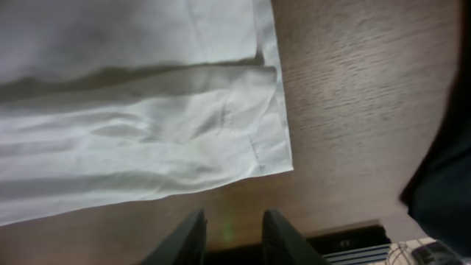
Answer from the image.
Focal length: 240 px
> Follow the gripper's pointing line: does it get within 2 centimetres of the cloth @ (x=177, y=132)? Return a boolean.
False
